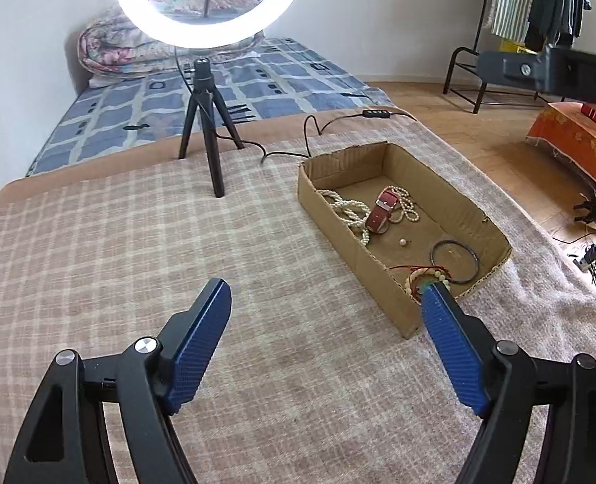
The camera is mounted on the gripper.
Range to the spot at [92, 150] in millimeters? ~556 millimeters
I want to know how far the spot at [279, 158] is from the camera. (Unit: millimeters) ~511 millimeters
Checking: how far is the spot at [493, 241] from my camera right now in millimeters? ~329 millimeters
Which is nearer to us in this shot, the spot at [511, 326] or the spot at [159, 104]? The spot at [511, 326]
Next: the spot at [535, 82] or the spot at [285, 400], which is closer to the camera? The spot at [535, 82]
